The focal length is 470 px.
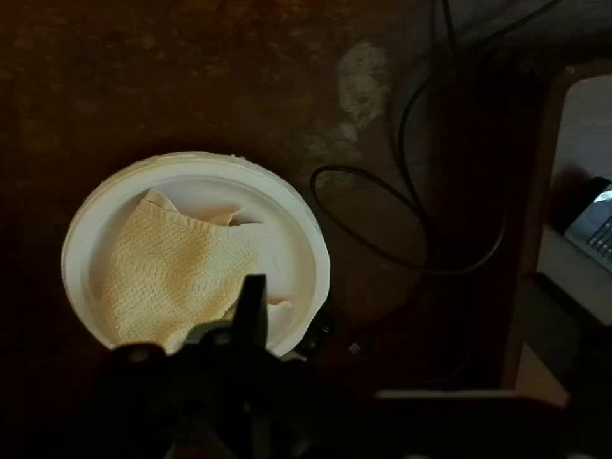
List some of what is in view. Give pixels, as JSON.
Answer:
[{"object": "black cable", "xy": [368, 235]}]

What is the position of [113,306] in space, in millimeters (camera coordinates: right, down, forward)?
(-178, 71, 432)

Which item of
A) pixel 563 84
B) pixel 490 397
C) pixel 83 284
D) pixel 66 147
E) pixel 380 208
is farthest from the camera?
pixel 380 208

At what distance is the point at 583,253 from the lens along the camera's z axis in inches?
16.55

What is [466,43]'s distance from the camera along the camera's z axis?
43.8 centimetres

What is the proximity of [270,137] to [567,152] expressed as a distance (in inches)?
10.19

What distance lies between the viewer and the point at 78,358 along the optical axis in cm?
52.3

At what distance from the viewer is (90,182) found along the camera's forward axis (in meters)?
0.439

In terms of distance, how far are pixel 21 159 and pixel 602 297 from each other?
0.562 meters

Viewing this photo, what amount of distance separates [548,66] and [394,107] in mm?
137

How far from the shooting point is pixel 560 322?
0.132 metres

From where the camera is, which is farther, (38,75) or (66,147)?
(66,147)

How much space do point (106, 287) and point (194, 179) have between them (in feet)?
0.432

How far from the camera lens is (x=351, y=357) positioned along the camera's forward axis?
58.8cm

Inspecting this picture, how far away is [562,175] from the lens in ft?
1.302

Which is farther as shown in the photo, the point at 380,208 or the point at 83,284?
the point at 380,208

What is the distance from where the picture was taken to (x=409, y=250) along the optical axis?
53.3 cm

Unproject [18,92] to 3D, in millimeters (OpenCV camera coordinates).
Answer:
(-241, -115, 396)
